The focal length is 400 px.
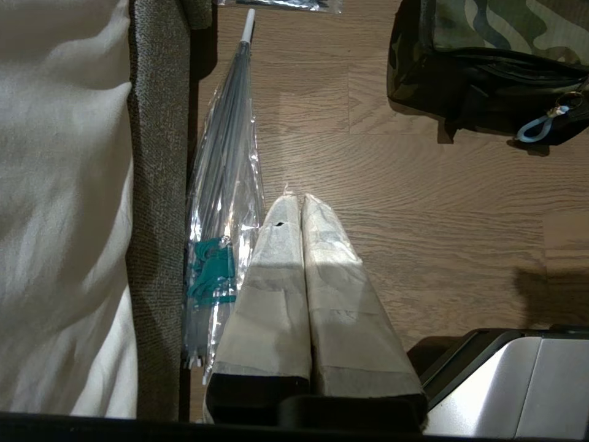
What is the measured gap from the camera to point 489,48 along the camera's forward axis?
1.741ft

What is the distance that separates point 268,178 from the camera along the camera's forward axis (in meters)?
0.670

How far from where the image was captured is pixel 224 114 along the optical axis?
2.137 ft

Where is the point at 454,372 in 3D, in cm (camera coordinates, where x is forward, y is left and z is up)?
(40.3, -15.8, -15.0)

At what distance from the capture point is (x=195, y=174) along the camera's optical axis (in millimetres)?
612

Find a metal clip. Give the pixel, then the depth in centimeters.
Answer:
[548, 119], 61.0 centimeters

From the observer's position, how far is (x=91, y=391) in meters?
0.258

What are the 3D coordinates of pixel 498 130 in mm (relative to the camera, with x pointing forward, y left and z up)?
(700, -342, 153)

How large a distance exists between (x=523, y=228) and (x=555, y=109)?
191 millimetres

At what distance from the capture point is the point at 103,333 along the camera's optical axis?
0.276m

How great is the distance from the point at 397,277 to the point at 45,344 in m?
0.539

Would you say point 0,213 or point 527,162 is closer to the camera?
point 0,213

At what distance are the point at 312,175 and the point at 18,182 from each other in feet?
1.709

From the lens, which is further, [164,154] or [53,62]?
[164,154]

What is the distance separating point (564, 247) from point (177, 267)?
24.18 inches

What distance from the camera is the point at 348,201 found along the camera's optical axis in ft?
2.197

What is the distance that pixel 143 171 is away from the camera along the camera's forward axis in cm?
36.8

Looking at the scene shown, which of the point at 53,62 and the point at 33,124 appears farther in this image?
the point at 53,62
